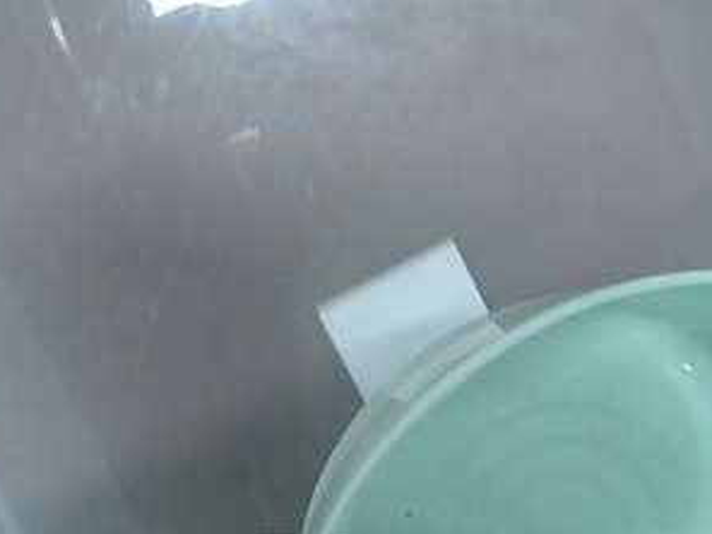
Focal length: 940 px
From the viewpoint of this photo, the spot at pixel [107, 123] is 0.206 m away.
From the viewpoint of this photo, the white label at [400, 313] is 0.217 m away.
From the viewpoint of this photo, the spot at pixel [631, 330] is 0.175 m away.
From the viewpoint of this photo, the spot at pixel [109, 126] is 0.207 m away.
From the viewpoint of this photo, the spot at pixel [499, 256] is 0.217 m away.
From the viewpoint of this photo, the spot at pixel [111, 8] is 0.201 m away.
